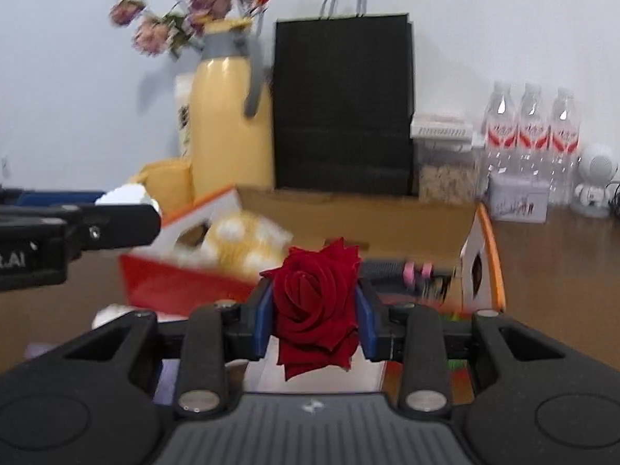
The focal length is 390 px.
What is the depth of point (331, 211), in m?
0.487
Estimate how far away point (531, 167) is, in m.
0.613
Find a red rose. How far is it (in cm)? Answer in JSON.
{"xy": [314, 326], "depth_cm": 12.8}
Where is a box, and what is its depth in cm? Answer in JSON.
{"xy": [516, 199], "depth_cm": 56.4}
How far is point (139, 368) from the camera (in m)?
0.069
